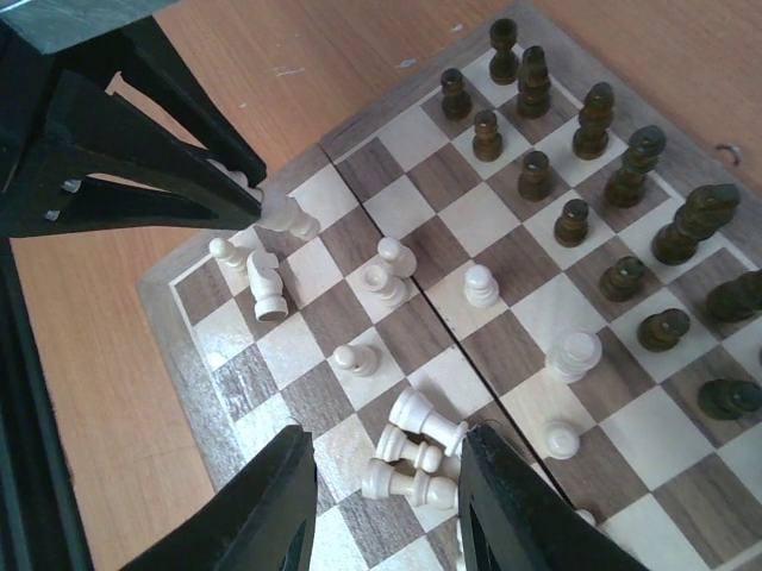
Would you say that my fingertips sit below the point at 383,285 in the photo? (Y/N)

Y

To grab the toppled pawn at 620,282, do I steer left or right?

Right

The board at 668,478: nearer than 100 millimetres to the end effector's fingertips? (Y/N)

N

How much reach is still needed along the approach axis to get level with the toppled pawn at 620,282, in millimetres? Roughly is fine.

102 millimetres

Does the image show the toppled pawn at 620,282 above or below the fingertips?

Above

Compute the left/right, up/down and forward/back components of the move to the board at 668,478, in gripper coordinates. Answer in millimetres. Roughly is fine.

Right by 111 millimetres, down by 76 millimetres and forward by 61 millimetres

